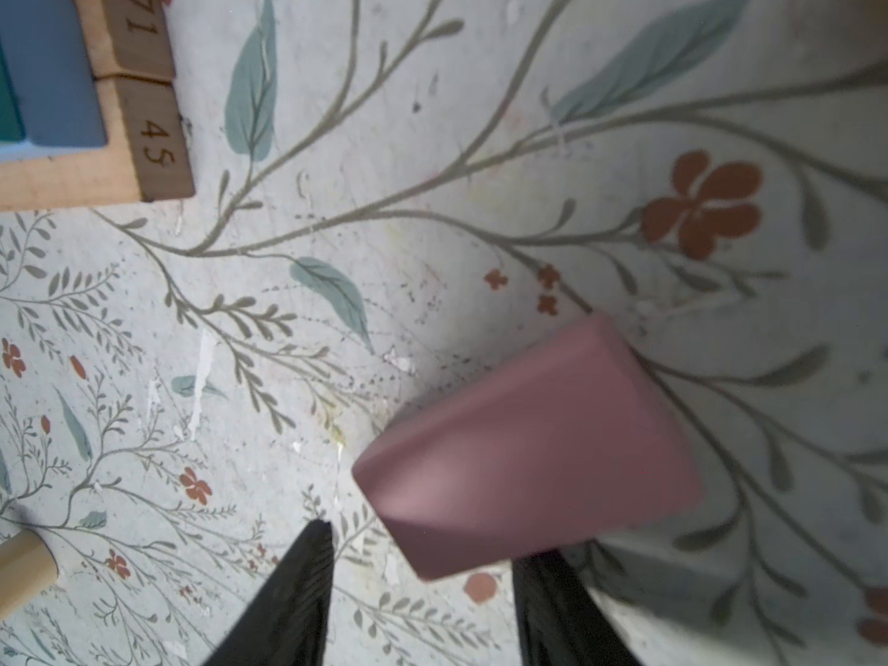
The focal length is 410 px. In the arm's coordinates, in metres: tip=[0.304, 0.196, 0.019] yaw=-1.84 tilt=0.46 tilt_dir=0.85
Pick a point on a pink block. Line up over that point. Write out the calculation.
Pink block: at (526, 451)
Spot straight below the gripper: (420, 543)
Offset right in the image ≈ 0.024 m
Offset up in the image ≈ 0.031 m
Image right, in the arm's axes = (cos(yaw), sin(yaw)) = (cos(-1.84), sin(-1.84)) = (-0.266, -0.964)
Image up, in the arm's axes = (-sin(yaw), cos(yaw)) = (0.964, -0.266)
Move = offset right · image right + offset up · image up = 0.024 · (-0.266, -0.964) + 0.031 · (0.964, -0.266) = (0.023, -0.031) m
Target = tip + move = (0.304, 0.196) + (0.023, -0.031) = (0.327, 0.165) m
Distance to move = √(0.023² + (-0.031)²) = 0.039 m
Lined up already (within 0.02 m)? 0.039 ≥ 0.02, so no
